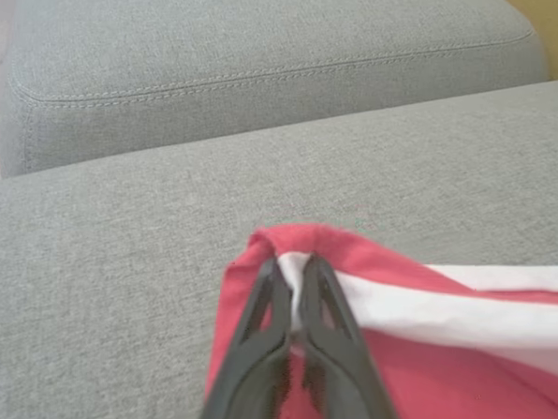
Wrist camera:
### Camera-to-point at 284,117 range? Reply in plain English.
I'd say 40.2 cm.

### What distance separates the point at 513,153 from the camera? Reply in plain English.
Somewhere near 22.0 cm.

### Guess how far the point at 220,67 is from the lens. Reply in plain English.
The camera is 38.8 cm from the point at 220,67.

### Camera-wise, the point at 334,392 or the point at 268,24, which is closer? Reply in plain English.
The point at 334,392 is nearer the lens.

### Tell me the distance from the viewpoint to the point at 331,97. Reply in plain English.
Its depth is about 41.0 cm.

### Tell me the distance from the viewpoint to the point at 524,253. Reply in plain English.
Maybe 16.3 cm.

